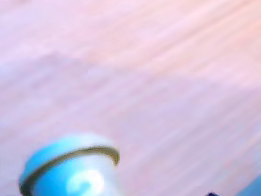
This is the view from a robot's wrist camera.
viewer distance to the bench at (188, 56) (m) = 0.23
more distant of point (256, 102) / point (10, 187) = point (256, 102)
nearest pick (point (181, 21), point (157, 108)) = point (157, 108)
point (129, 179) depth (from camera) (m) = 0.18
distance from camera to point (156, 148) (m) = 0.19
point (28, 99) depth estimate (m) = 0.20
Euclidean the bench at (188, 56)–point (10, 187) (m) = 0.11
